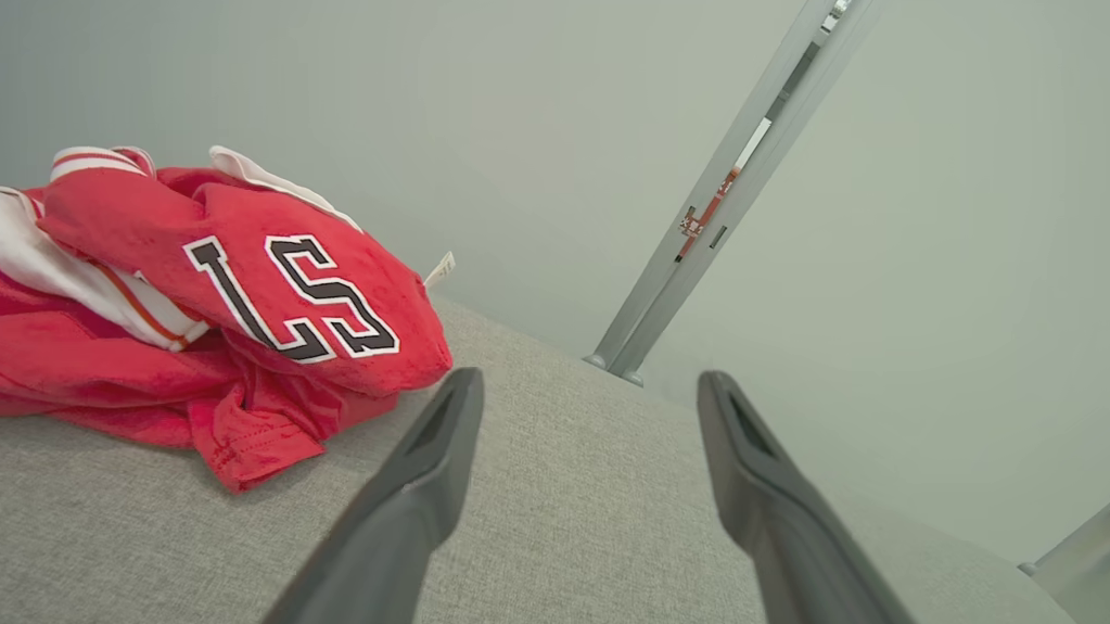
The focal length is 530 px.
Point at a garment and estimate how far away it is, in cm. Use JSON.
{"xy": [50, 312], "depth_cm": 21.6}
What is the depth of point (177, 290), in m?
0.207
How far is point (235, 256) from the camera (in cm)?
21.5
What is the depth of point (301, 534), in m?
0.224
